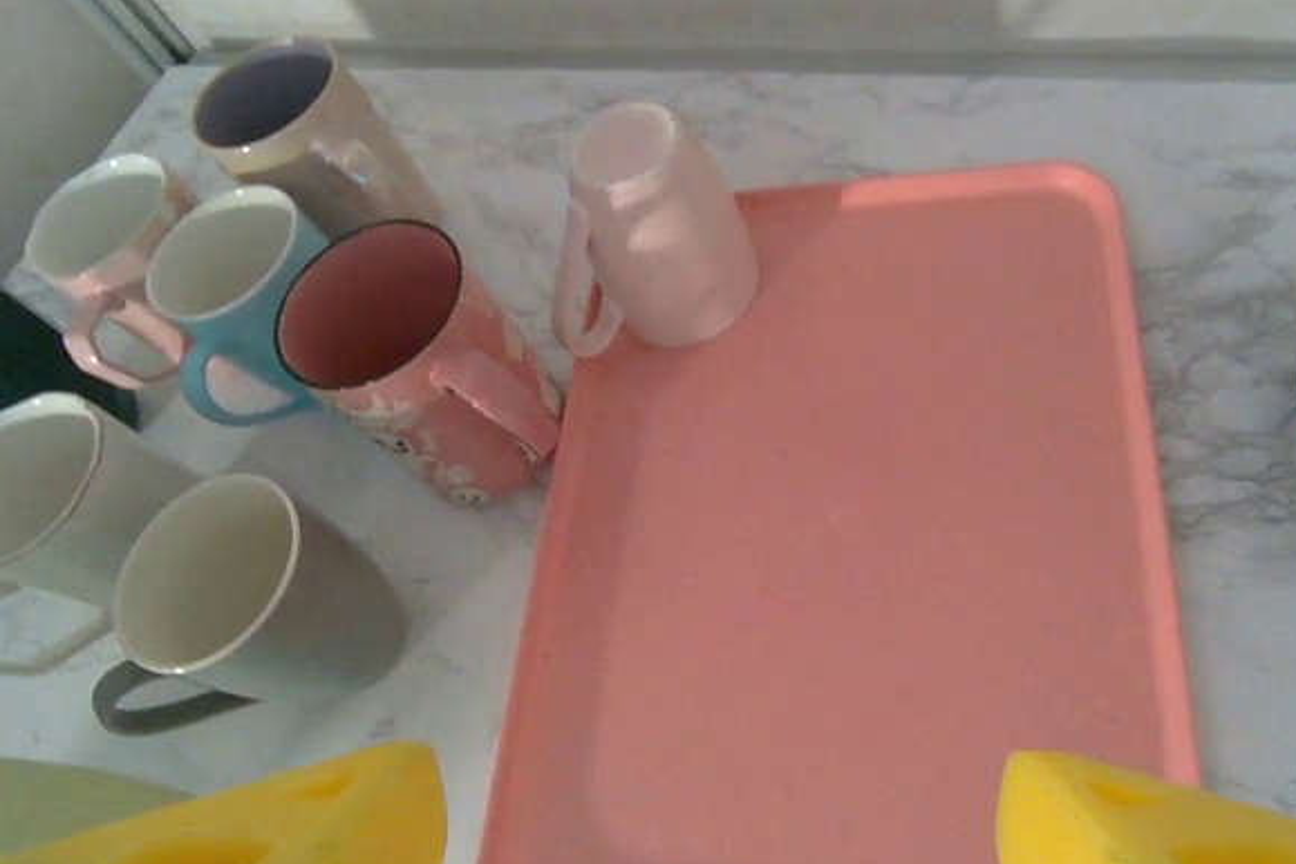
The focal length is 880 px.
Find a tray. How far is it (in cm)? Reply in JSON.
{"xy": [851, 578], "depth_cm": 37.8}
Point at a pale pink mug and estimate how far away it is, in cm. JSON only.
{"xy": [661, 220], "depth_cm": 38.7}
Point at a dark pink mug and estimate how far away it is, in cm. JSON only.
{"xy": [381, 310], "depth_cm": 41.2}
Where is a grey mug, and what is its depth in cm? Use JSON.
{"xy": [224, 578], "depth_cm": 38.2}
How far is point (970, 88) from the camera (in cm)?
49.8
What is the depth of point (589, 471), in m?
0.435
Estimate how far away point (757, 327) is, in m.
0.451
